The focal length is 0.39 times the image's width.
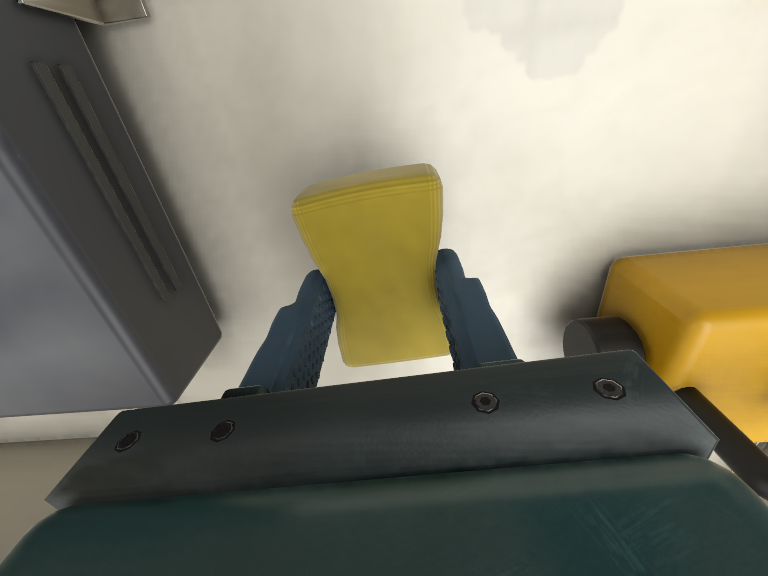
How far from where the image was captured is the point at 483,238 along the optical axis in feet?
0.65

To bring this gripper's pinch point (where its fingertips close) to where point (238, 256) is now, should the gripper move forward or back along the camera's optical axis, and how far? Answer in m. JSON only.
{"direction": "forward", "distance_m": 0.054}

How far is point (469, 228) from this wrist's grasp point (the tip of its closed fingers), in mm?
74

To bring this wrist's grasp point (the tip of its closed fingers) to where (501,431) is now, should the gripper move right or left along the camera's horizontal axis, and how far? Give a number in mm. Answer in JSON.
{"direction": "right", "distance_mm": 20}

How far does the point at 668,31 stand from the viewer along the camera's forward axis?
0.478 ft

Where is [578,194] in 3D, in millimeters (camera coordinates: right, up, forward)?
(111, 53, 183)

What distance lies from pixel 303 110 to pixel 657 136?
0.18m

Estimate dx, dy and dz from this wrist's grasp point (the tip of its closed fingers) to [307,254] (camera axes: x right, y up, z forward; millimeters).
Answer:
(-48, 17, 53)

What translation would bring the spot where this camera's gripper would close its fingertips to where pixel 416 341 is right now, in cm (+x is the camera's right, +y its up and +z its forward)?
(1.6, -3.0, 0.0)

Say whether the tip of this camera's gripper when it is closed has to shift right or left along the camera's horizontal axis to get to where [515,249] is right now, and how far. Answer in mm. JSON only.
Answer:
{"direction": "right", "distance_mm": 83}

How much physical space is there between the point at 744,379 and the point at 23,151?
0.32m

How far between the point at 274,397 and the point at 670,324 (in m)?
0.19

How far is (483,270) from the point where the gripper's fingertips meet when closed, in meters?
0.09

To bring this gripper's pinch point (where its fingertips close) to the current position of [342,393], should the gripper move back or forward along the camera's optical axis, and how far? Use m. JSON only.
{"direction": "back", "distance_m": 0.087}

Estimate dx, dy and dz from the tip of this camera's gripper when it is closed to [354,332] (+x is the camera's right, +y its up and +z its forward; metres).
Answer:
(-0.013, -0.026, -0.003)

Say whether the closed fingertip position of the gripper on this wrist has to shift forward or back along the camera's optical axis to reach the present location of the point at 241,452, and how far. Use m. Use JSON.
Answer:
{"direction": "back", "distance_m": 0.095}

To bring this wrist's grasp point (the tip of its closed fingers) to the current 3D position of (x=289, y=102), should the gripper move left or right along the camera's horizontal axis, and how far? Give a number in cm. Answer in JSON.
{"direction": "left", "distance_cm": 4.7}

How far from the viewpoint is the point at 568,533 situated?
0.127 feet

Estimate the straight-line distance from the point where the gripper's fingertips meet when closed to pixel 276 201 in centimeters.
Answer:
8.5

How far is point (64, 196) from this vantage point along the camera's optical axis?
124 millimetres
